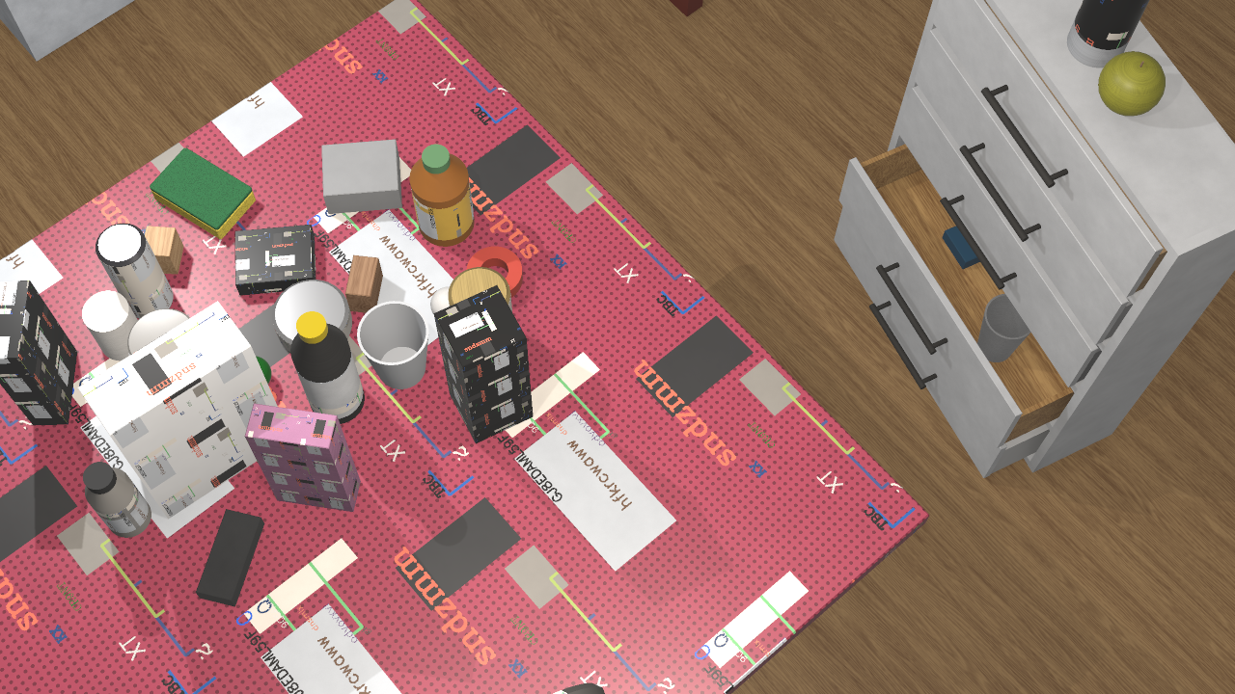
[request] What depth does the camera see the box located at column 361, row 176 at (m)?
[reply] About 1.9 m.
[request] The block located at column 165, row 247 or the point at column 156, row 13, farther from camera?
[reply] I think the point at column 156, row 13.
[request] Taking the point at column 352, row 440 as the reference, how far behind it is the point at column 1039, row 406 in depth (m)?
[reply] 0.7 m behind.
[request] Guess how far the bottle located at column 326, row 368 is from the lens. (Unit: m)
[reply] Roughly 1.7 m from the viewpoint.
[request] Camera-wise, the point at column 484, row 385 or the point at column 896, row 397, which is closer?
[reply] the point at column 484, row 385
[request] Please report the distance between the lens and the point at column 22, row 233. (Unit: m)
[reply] Looks like 2.9 m.
